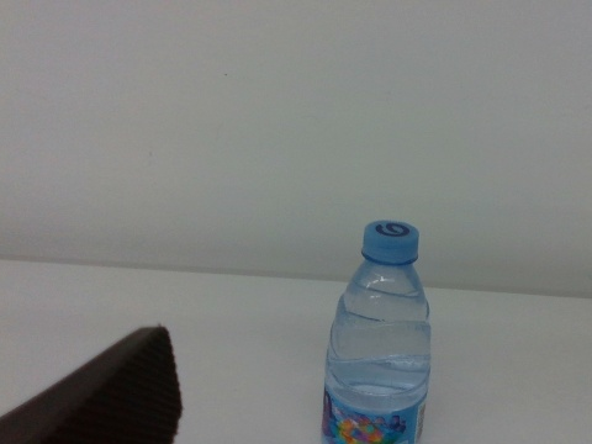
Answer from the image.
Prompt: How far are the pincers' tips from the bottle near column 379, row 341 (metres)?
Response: Looks like 0.235 m.

